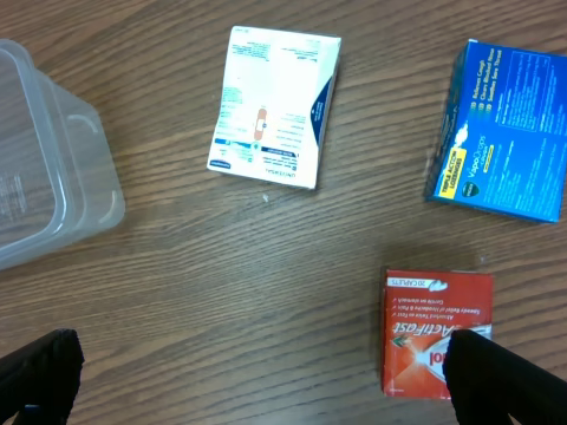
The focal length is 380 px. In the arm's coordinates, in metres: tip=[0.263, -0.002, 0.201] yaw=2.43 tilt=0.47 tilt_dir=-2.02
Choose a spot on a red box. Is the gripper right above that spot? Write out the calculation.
Red box: at (438, 301)
Spot straight below the gripper: (293, 260)
Offset right in the image ≈ 0.101 m
Offset up in the image ≈ -0.022 m
Image right, in the arm's axes = (cos(yaw), sin(yaw)) = (cos(2.43), sin(2.43)) = (-0.757, 0.653)
Image up, in the arm's axes = (-sin(yaw), cos(yaw)) = (-0.653, -0.757)
Move = offset right × image right + offset up × image up = 0.101 × (-0.757, 0.653) + (-0.022) × (-0.653, -0.757) = (-0.062, 0.083) m
Goal = tip + move = (0.263, -0.002) + (-0.062, 0.083) = (0.201, 0.081) m
Distance to move = √((-0.062)² + 0.083²) = 0.104 m
Lined up (within 0.02 m)? 0.104 ≥ 0.02, so no
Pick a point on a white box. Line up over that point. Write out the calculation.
White box: at (280, 69)
Spot straight below the gripper: (293, 260)
Offset right in the image ≈ -0.009 m
Offset up in the image ≈ 0.142 m
Image right, in the arm's axes = (cos(yaw), sin(yaw)) = (cos(2.43), sin(2.43)) = (-0.757, 0.653)
Image up, in the arm's axes = (-sin(yaw), cos(yaw)) = (-0.653, -0.757)
Move = offset right × image right + offset up × image up = -0.009 × (-0.757, 0.653) + 0.142 × (-0.653, -0.757) = (-0.086, -0.113) m
Goal = tip + move = (0.263, -0.002) + (-0.086, -0.113) = (0.177, -0.115) m
Distance to move = √((-0.086)² + (-0.113)²) = 0.142 m
Lined up before the move (within 0.02 m)? 0.142 ≥ 0.02, so no
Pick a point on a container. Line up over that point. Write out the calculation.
Container: at (2, 190)
Spot straight below the gripper: (293, 260)
Offset right in the image ≈ -0.267 m
Offset up in the image ≈ 0.057 m
Image right, in the arm's axes = (cos(yaw), sin(yaw)) = (cos(2.43), sin(2.43)) = (-0.757, 0.653)
Image up, in the arm's axes = (-sin(yaw), cos(yaw)) = (-0.653, -0.757)
Move = offset right × image right + offset up × image up = -0.267 × (-0.757, 0.653) + 0.057 × (-0.653, -0.757) = (0.165, -0.217) m
Goal = tip + move = (0.263, -0.002) + (0.165, -0.217) = (0.428, -0.219) m
Distance to move = √(0.165² + (-0.217)²) = 0.273 m
Lined up before the move (within 0.02 m)? 0.273 ≥ 0.02, so no
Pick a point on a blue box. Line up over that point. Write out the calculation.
Blue box: at (519, 89)
Spot straight below the gripper: (293, 260)
Offset right in the image ≈ 0.153 m
Offset up in the image ≈ 0.123 m
Image right, in the arm's axes = (cos(yaw), sin(yaw)) = (cos(2.43), sin(2.43)) = (-0.757, 0.653)
Image up, in the arm's axes = (-sin(yaw), cos(yaw)) = (-0.653, -0.757)
Move = offset right × image right + offset up × image up = 0.153 × (-0.757, 0.653) + 0.123 × (-0.653, -0.757) = (-0.196, 0.007) m
Goal = tip + move = (0.263, -0.002) + (-0.196, 0.007) = (0.067, 0.005) m
Distance to move = √((-0.196)² + 0.007²) = 0.196 m
Lined up before the move (within 0.02 m)? 0.196 ≥ 0.02, so no
